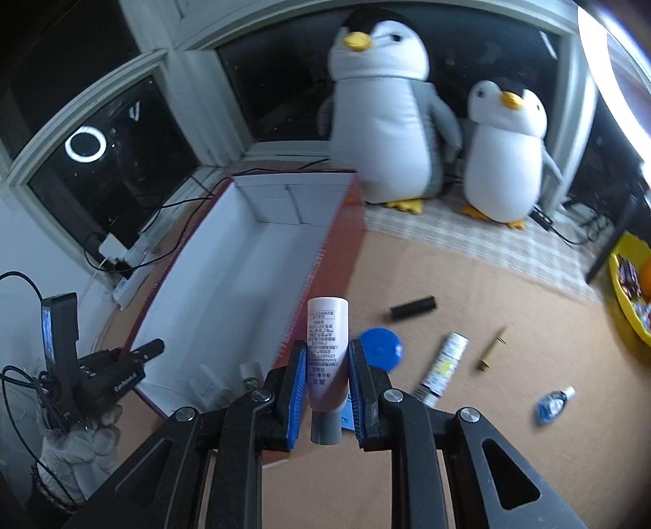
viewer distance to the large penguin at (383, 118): 25.6 cm
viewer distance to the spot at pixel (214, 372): 28.1 cm
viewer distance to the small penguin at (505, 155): 22.3 cm
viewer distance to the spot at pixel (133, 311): 37.5 cm
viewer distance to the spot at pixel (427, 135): 27.1 cm
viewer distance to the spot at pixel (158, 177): 46.4 cm
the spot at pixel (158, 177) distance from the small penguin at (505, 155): 67.3 cm
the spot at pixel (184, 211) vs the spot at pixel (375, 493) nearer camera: The spot at pixel (375, 493)
